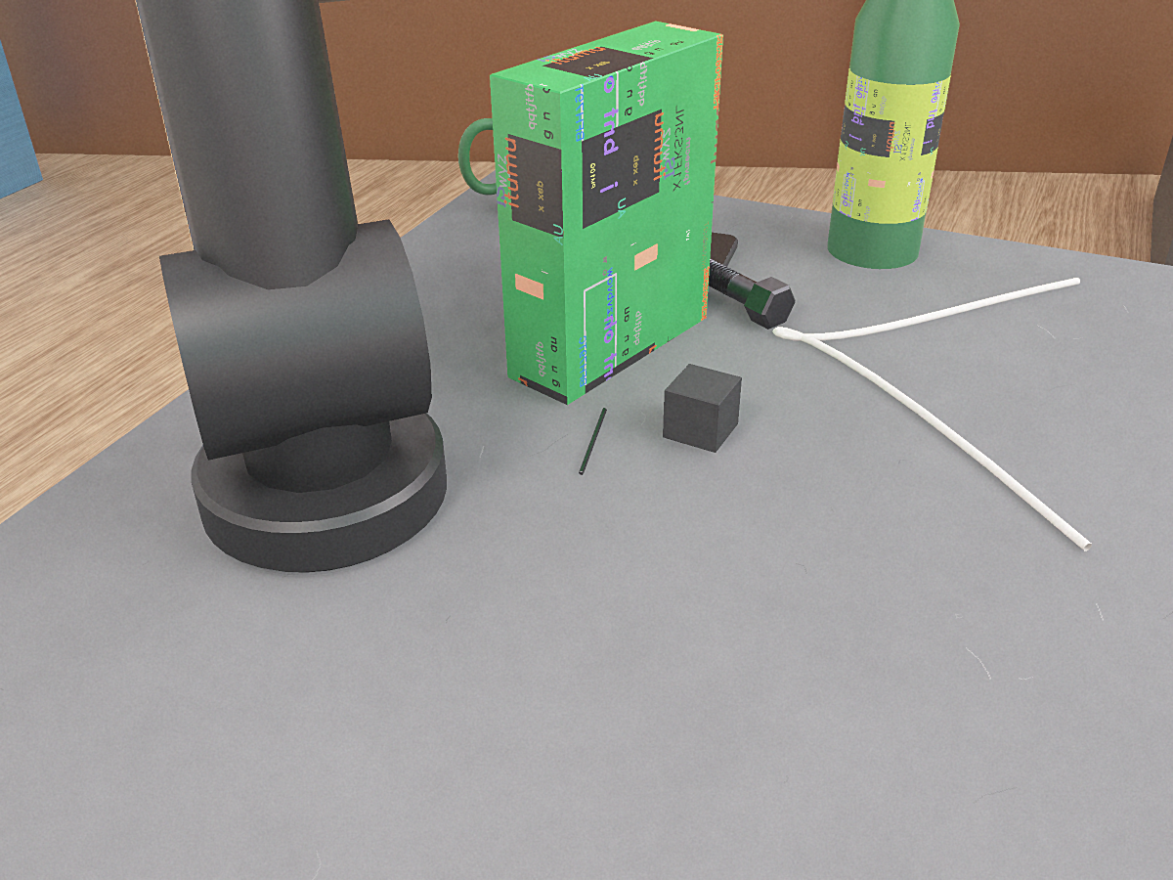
distance from point (x=1017, y=462) to the block at (x=701, y=407) is roughly twenty centimetres
In this image, the block at (x=701, y=407) is behind point (x=306, y=14) by roughly fifteen centimetres.
The camera is separated from the bolt at (x=756, y=297) by eighty centimetres.
The depth of point (x=355, y=511) is fifty-eight centimetres.
Looking through the camera, the box at (x=605, y=201) is about sixty-eight centimetres away.
In this photo, of point (x=1017, y=462) and point (x=322, y=80), the more distant one is point (x=1017, y=462).
The estimated depth of point (x=247, y=385) from the camera is fifty-three centimetres.
Point (x=683, y=59) sits sixty-nine centimetres from the camera.
